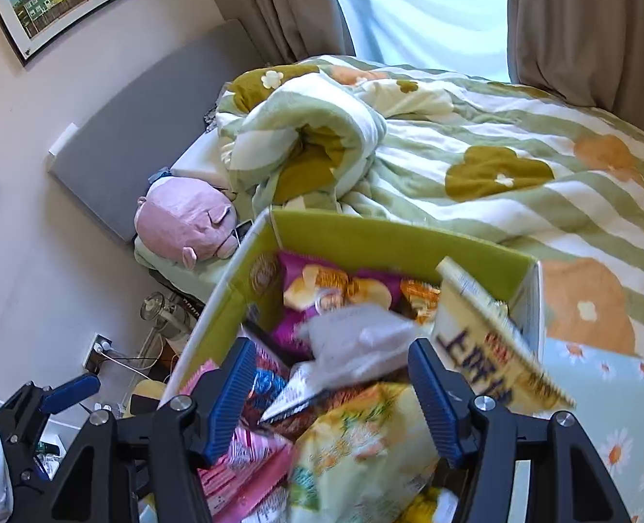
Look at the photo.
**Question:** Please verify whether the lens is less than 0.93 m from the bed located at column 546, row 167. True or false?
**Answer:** True

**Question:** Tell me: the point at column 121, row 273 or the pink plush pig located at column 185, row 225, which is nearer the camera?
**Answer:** The pink plush pig located at column 185, row 225

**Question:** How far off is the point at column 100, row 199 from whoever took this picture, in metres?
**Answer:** About 0.796 m

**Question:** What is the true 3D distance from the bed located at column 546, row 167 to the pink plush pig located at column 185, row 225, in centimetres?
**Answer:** About 93.4 cm

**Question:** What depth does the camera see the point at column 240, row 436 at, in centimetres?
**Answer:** About 18.8 cm

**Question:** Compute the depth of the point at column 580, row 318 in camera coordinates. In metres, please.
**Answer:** About 0.374 m

